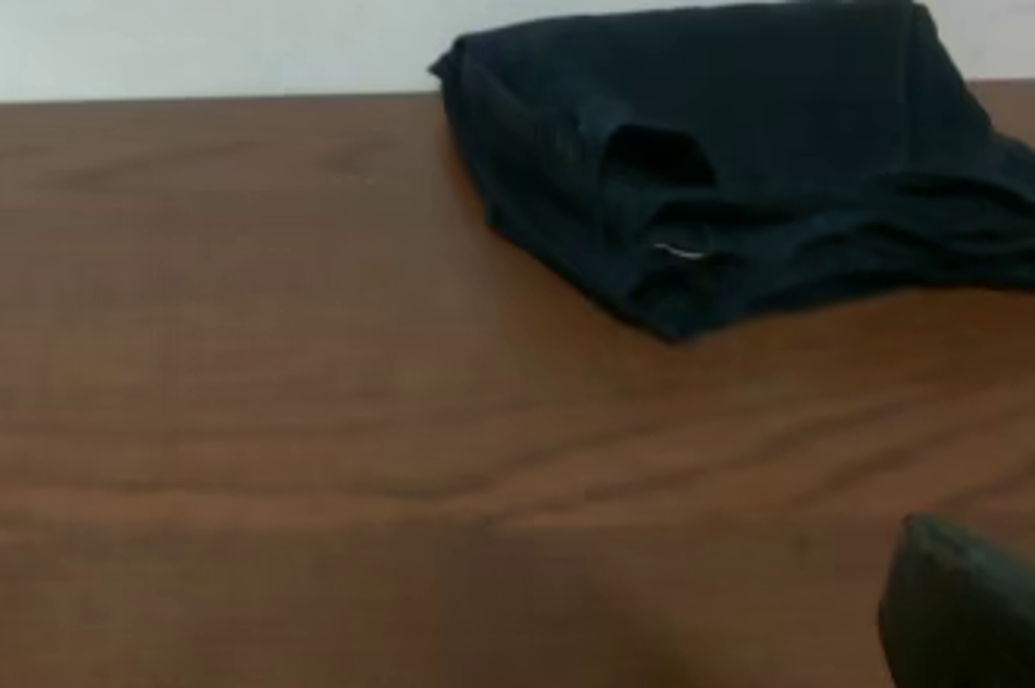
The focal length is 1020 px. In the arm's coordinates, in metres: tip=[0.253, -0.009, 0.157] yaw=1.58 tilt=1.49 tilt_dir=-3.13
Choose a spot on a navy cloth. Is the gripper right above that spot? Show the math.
Navy cloth: pixel (742, 161)
Spot straight below the gripper: below the image
Offset right in the image ≈ 0.159 m
Offset up in the image ≈ 0.358 m
Image right, in the arm's axes = (cos(yaw), sin(yaw)) = (cos(1.58), sin(1.58)) = (-0.009, 1.000)
Image up, in the arm's axes = (-sin(yaw), cos(yaw)) = (-1.000, -0.009)
Move = offset right · image right + offset up · image up = 0.159 · (-0.009, 1.000) + 0.358 · (-1.000, -0.009) = (-0.359, 0.156) m
Goal = tip + move = (0.253, -0.009) + (-0.359, 0.156) = (-0.106, 0.147) m
Distance to move = √((-0.359)² + 0.156²) = 0.391 m
Lined up (within 0.02 m)? 0.391 ≥ 0.02, so no
